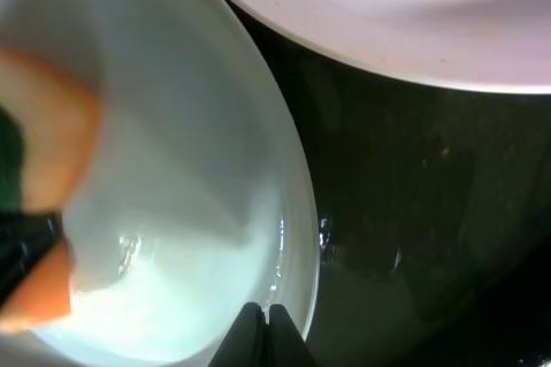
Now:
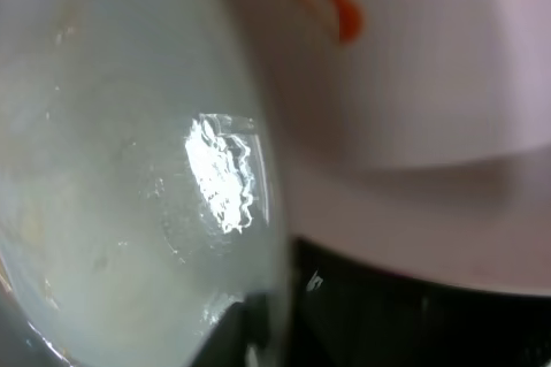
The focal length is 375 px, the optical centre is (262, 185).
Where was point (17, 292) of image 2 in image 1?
out of view
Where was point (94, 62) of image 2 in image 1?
out of view
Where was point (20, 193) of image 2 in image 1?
out of view
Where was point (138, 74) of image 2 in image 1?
out of view
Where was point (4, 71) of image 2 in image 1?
out of view
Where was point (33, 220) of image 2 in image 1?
out of view
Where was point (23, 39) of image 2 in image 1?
out of view
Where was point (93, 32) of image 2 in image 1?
out of view
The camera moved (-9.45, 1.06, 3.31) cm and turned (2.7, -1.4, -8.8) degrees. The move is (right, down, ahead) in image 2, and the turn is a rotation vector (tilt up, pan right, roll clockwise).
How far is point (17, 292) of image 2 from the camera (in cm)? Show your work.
Match in image 1: out of view, so can't triangulate
Depth by eye ≈ 14.9 cm
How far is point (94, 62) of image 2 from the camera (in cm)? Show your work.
Match in image 1: out of view, so can't triangulate
Depth by eye ≈ 10.9 cm
